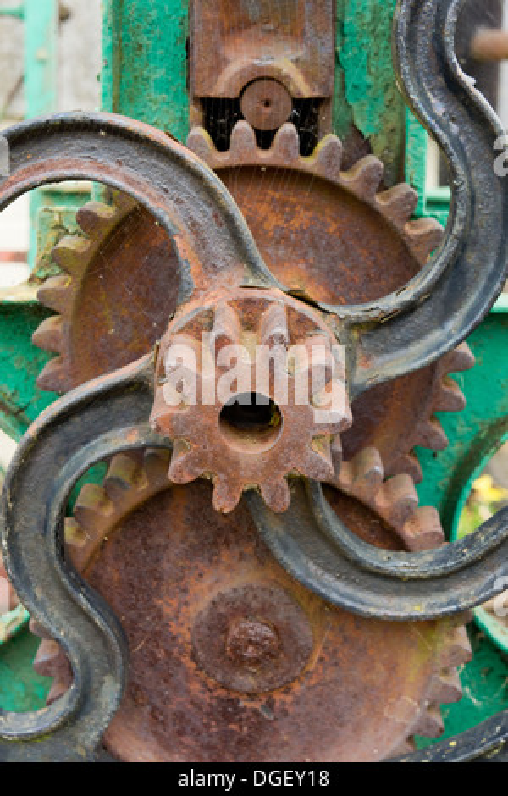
1. Compute the depth of the large rusty gear wheel at pixel (253,625) in camera coordinates. A rough figure will do. Reply in plain English.
The depth at the large rusty gear wheel at pixel (253,625) is 615 mm.
2. How far does the camera sit from the gear tooth at pixel (397,502)? A rough figure will do. Reply in plain English.
The distance from the camera to the gear tooth at pixel (397,502) is 613 mm.
3. How far is the gear tooth at pixel (397,502) away from the large rusty gear wheel at pixel (253,625)? A rough figure will do. Reply in plain English.
The actual distance between the gear tooth at pixel (397,502) and the large rusty gear wheel at pixel (253,625) is close to 85 mm.
4. From this vantage point, how far off is the spot at pixel (293,253)? A rough figure will do. Reply in plain English.
From where the picture was taken, the spot at pixel (293,253) is about 623 mm away.
5. Tell me the distance from the camera to the spot at pixel (117,77). A rough figure will do. Reply in plain English.
The picture puts the spot at pixel (117,77) at a depth of 629 mm.
6. Between the spot at pixel (117,77) and the spot at pixel (393,607), how far is it? A rough figure will do. Reply in plain English.
The segment joining the spot at pixel (393,607) and the spot at pixel (117,77) has a length of 269 mm.
7. how far is the spot at pixel (92,534) from the spot at pixel (293,253) in real life
A rough figure will do. Reply in plain English.
A string stretched from the spot at pixel (293,253) to the spot at pixel (92,534) would measure 156 mm.
8. Depth reading at the spot at pixel (92,534)? A rough figure will do. Reply in plain English.
The spot at pixel (92,534) has a depth from the camera of 617 mm.
